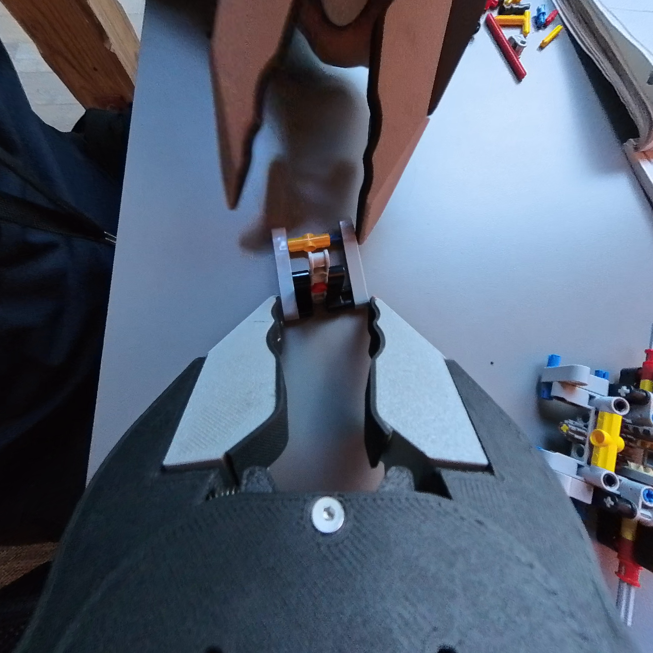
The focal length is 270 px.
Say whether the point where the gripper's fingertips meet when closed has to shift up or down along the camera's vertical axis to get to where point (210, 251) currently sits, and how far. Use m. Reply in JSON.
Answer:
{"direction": "up", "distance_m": 0.030}

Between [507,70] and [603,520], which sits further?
[507,70]

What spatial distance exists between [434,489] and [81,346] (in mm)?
241

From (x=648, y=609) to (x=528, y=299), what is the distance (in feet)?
0.49

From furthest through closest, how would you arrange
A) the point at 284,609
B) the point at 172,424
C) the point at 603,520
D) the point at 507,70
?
the point at 507,70
the point at 603,520
the point at 172,424
the point at 284,609

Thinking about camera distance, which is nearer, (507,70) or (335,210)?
(335,210)

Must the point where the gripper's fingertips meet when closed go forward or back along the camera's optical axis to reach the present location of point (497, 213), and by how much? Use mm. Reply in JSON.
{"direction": "forward", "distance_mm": 20}

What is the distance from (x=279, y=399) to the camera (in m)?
0.08

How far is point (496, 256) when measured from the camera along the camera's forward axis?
16.5cm

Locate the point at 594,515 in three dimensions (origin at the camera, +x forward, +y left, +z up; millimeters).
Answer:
(133, -130, -91)

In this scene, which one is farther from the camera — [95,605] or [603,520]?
[603,520]

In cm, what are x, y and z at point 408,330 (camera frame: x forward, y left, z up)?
(10.7, -3.2, -0.2)

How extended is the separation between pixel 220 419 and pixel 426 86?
0.490ft

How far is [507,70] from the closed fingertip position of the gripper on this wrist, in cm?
22.5

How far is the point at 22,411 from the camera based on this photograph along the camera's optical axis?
0.599ft

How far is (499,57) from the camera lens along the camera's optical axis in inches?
8.05

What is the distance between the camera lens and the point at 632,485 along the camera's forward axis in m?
0.12

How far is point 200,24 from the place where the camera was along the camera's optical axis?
203 mm

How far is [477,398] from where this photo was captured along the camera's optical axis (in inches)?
3.10

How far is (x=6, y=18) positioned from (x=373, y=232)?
81.86 inches

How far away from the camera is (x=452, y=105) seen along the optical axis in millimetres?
192

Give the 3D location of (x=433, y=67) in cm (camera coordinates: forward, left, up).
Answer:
(11.2, -4.4, 10.5)

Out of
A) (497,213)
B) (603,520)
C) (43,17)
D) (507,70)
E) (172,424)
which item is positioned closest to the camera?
(172,424)

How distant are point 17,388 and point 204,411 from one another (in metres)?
0.19

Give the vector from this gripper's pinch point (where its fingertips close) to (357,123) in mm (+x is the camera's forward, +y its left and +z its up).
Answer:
(33, -22, 123)

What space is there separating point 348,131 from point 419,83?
80 mm

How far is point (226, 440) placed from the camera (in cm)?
6.6
